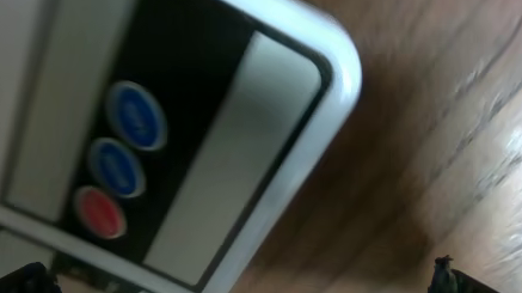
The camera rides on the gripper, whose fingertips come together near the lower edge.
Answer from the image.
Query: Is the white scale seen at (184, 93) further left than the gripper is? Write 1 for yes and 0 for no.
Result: 1
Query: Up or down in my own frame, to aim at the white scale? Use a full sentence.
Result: To be aimed dead at the white scale, I should move in my camera view up.
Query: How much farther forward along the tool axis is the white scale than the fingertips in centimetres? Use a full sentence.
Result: The approach-axis offset between the TCP and the white scale is 0.6cm.
